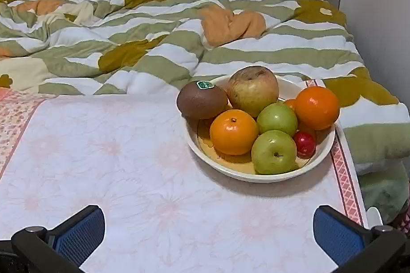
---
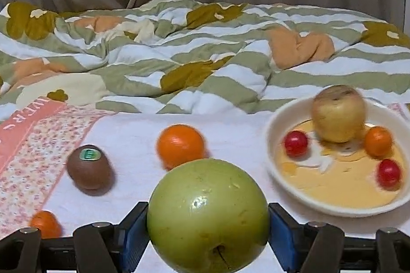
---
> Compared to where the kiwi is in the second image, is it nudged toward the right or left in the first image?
right
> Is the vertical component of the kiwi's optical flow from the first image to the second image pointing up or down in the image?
down
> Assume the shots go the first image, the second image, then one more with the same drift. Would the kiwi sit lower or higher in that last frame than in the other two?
lower
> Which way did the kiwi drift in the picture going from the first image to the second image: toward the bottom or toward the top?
toward the bottom
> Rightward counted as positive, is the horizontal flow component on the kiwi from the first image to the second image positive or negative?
negative
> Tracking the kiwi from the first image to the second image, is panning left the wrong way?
no
